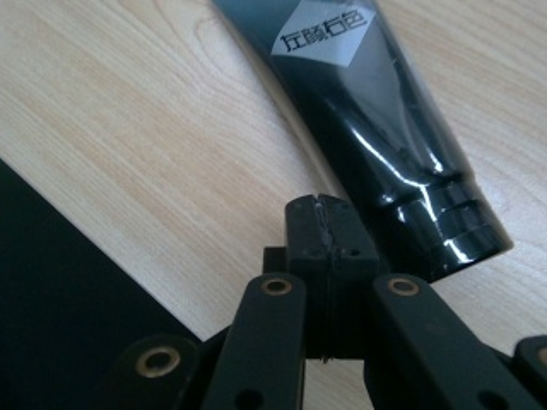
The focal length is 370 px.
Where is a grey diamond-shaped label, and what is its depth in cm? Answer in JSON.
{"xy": [327, 26], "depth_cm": 12.9}
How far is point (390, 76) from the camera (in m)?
0.120
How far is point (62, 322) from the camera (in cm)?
14.8
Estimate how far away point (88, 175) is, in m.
0.157
